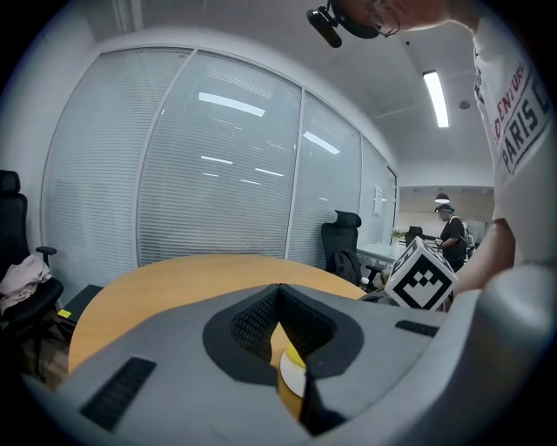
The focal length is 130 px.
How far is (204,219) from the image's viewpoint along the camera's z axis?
2.526 ft

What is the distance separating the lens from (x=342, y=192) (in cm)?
136.1

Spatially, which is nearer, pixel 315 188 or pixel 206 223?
pixel 206 223

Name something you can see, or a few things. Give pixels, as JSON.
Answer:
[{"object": "plate", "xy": [291, 375]}, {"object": "corn cob", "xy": [294, 356]}]

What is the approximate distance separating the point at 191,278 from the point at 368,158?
2.43 meters

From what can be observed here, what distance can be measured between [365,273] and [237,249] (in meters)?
2.10

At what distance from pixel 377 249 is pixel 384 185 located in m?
1.45

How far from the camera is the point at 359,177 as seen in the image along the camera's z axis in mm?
1528

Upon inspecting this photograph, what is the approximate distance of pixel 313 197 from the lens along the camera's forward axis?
3.801ft

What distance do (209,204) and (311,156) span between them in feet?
3.09

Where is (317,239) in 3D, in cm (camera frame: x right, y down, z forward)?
(37.5, 17.3, 122.4)

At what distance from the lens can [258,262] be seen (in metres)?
0.77

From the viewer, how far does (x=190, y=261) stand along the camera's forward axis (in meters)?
0.62

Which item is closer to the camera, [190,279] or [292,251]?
[190,279]

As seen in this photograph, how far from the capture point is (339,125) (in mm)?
1294

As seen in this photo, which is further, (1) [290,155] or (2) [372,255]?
(2) [372,255]

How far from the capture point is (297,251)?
44.11 inches

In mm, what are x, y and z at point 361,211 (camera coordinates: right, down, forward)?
(1127, -133, 1598)
